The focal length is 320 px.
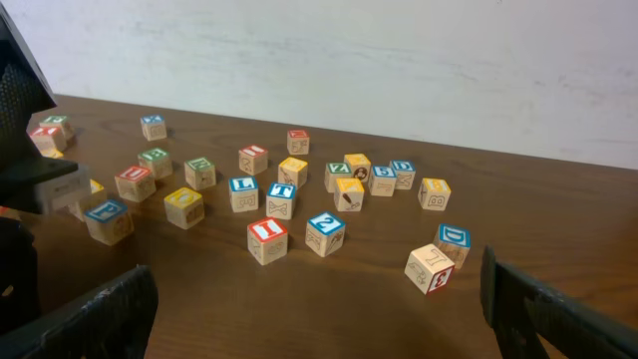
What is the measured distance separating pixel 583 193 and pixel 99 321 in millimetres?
633

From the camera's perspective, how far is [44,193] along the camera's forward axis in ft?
0.689

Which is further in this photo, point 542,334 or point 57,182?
point 57,182

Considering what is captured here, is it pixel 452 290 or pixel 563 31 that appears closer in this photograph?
pixel 452 290

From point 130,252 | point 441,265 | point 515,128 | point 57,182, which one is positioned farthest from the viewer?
point 515,128

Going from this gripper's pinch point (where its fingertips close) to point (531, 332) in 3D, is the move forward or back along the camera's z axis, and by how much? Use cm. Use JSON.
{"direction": "back", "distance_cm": 1.7}

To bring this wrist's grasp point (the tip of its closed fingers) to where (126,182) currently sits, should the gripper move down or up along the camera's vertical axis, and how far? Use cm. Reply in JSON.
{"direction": "up", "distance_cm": 2.9}

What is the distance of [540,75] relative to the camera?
0.531 meters

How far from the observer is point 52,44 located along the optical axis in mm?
612

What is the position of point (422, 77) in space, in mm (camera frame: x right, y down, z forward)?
(183, -174, 556)

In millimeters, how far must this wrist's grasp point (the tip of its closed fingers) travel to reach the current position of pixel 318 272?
230

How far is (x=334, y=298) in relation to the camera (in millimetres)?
293

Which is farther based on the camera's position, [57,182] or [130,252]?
[130,252]

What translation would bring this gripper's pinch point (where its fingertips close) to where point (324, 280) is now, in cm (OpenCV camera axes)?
(0.8, 6.3, 21.5)

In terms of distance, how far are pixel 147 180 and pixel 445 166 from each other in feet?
1.456

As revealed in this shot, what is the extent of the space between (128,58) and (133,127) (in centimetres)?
14.9

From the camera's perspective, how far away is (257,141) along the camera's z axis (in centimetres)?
55.6

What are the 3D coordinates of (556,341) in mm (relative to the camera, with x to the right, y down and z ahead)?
(52, 36, 70)

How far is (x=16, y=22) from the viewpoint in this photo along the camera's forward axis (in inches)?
23.66

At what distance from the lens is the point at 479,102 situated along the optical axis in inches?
22.24

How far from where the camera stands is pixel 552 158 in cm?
60.2

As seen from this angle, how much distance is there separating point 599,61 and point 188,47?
688mm

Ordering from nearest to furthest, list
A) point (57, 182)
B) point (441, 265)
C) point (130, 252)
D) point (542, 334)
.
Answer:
point (542, 334) → point (57, 182) → point (441, 265) → point (130, 252)

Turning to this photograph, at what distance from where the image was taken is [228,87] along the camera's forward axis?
60.9cm

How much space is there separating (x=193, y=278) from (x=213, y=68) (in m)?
0.425

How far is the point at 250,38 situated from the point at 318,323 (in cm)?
47.9

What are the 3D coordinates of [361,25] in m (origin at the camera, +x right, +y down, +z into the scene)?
(0.074, -0.250, 0.527)
